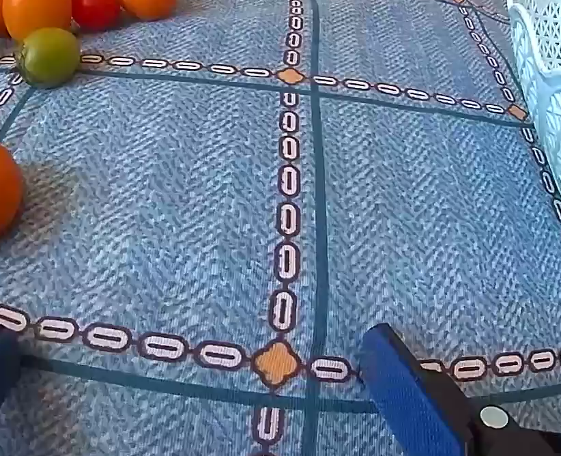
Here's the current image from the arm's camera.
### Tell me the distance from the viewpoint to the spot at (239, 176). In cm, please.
roughly 14.5 cm

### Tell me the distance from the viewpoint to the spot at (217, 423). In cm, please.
roughly 9.9 cm

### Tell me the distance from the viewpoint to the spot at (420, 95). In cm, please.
roughly 19.0 cm

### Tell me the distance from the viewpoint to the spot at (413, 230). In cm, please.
roughly 14.4 cm

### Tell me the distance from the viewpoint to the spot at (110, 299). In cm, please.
roughly 11.2 cm

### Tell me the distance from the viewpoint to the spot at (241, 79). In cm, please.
roughly 17.8 cm

